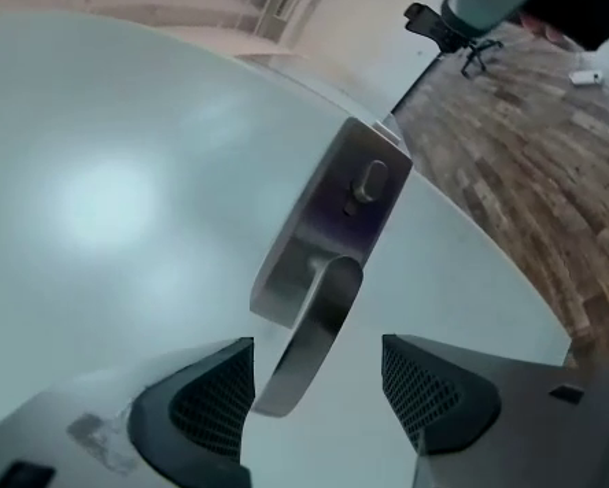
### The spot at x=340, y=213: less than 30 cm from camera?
yes

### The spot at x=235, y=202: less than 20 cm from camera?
yes

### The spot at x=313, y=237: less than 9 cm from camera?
no

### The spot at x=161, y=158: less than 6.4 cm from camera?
no

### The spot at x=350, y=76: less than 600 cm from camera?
yes

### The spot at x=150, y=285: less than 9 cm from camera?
no

